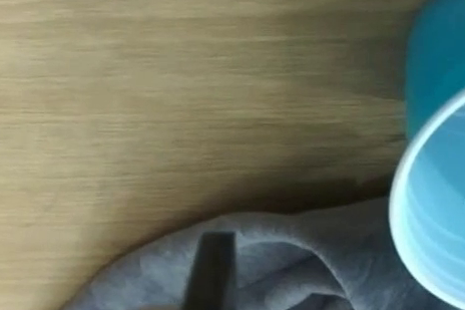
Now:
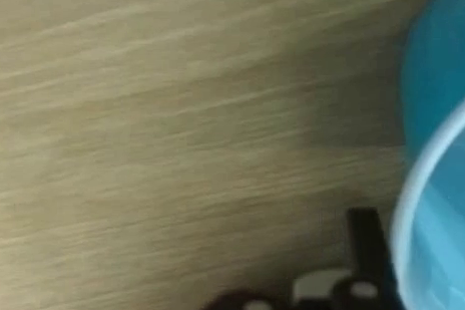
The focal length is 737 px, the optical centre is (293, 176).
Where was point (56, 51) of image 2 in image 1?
out of view
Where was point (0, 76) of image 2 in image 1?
out of view
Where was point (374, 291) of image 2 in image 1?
on the gripper
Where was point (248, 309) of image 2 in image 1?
on the gripper
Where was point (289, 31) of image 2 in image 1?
out of view
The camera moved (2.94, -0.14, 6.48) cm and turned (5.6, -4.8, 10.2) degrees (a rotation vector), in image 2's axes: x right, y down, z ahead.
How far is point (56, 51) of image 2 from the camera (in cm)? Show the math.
Same point in image 1: out of view, so can't triangulate
Depth: about 24.6 cm
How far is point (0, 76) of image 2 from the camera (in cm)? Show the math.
Same point in image 1: out of view, so can't triangulate
Depth: about 25.0 cm
